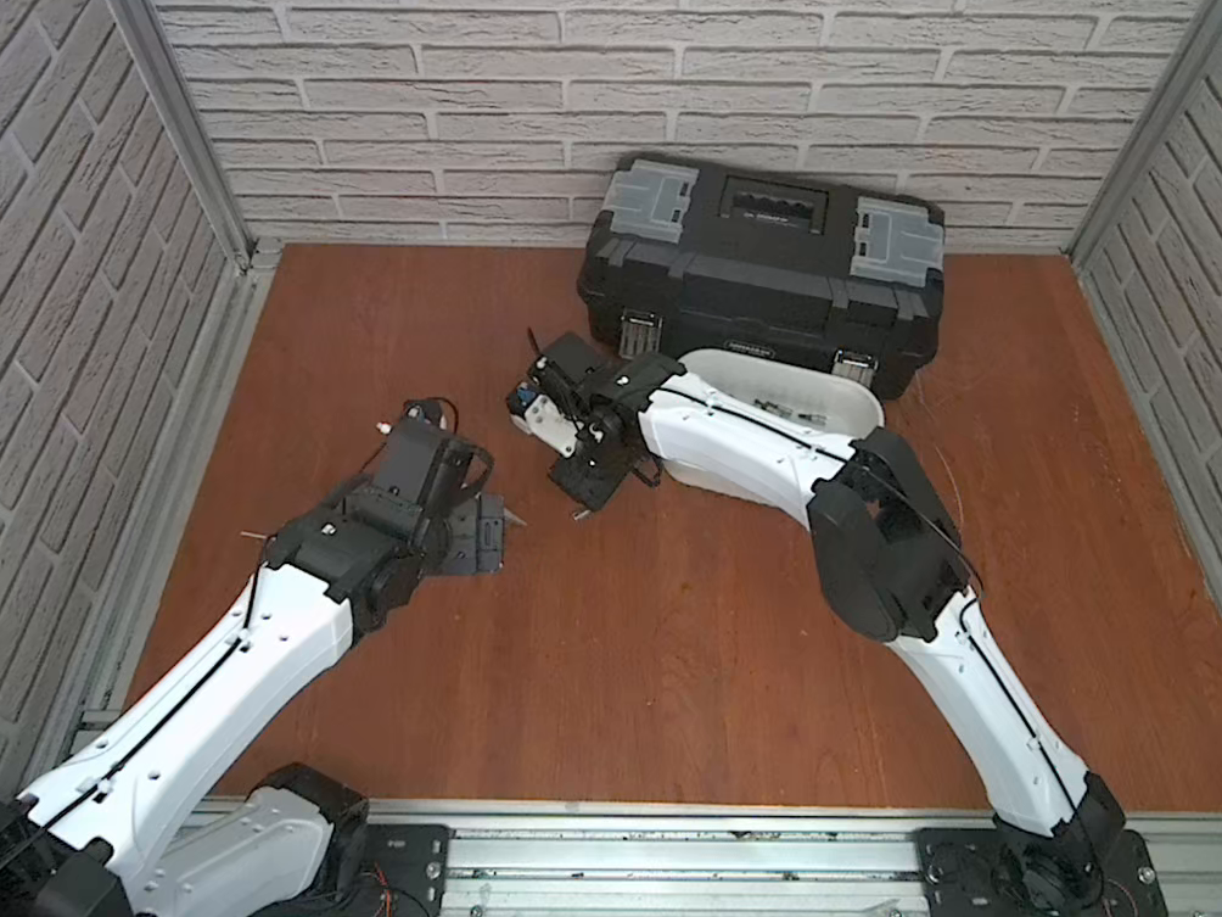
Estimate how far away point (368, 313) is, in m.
1.154
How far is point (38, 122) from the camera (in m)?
0.831
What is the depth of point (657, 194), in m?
1.033
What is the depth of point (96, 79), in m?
0.924
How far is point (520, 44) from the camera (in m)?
1.019
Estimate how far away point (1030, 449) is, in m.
1.030
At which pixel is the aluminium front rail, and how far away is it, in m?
(222, 870), 0.538 m
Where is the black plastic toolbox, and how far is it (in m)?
(683, 256), 0.978 m
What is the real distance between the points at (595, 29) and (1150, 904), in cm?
99.5
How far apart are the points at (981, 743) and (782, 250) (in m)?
0.526
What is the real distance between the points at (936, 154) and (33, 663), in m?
1.157
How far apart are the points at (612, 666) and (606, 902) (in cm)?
19.7
